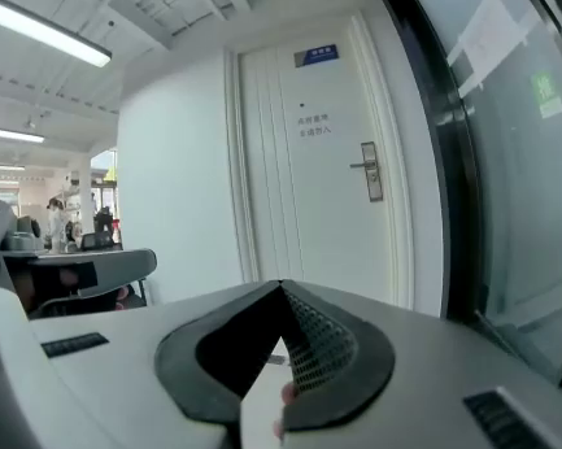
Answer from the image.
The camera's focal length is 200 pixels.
Is the spot at x=358, y=148 nearer to the camera than the spot at x=222, y=142, or the other way round?
Answer:
The spot at x=358, y=148.
Give me the range from the camera to the spot at x=274, y=3. (Unit: centimetres)
Answer:
89.3 cm.
Depth to the spot at x=234, y=77, please. (Unit: centimetres)
Answer:
109.7 cm.
camera to the spot at x=335, y=44 distance pls
(Unit: centimetres)
Answer:
88.5 cm.
